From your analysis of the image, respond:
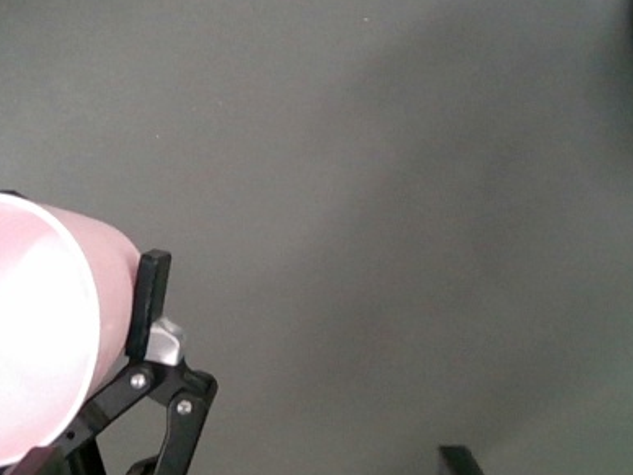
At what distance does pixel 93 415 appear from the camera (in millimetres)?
242

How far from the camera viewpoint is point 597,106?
56.4cm

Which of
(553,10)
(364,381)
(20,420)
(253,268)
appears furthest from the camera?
(364,381)

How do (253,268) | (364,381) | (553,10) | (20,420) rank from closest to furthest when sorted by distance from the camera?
(20,420)
(553,10)
(253,268)
(364,381)

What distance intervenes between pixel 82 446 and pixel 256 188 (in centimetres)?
35.7

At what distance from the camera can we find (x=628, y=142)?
57.5 cm

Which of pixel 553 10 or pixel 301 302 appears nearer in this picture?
pixel 553 10

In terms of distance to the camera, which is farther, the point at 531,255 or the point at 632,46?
the point at 531,255

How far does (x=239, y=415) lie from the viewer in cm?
65.6

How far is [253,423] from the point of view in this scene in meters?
0.659

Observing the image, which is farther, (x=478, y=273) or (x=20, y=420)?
(x=478, y=273)

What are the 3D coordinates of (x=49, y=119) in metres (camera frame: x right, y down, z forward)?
(-0.238, -0.105, 0.551)

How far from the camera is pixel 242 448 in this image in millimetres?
669

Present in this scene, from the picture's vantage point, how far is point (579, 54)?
0.549 metres

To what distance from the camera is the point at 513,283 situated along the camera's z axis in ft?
2.022

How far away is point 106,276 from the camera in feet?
0.715

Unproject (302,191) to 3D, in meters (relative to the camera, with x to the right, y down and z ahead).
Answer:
(-0.013, -0.042, 0.580)

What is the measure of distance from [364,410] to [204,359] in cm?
17.4

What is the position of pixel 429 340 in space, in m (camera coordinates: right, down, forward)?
(0.112, 0.102, 0.633)

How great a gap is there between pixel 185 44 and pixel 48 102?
13.3 cm

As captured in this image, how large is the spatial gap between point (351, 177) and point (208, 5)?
7.58 inches

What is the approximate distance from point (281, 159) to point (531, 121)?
222 millimetres

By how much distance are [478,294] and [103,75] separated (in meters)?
0.402
